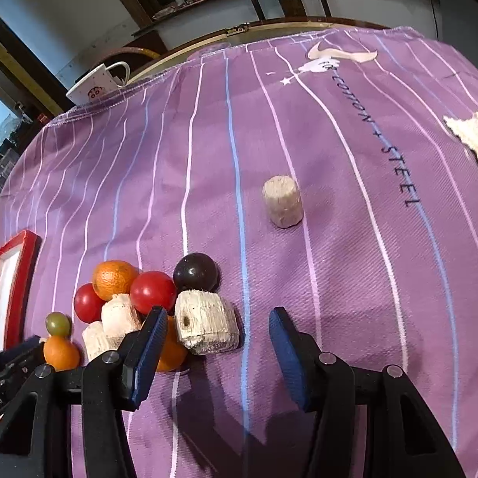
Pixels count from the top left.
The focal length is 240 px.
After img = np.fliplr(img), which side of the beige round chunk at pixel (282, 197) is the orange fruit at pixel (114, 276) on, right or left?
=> right
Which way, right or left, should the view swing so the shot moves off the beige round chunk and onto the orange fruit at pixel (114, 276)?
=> left
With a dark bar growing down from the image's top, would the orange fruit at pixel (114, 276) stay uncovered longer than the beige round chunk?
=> yes
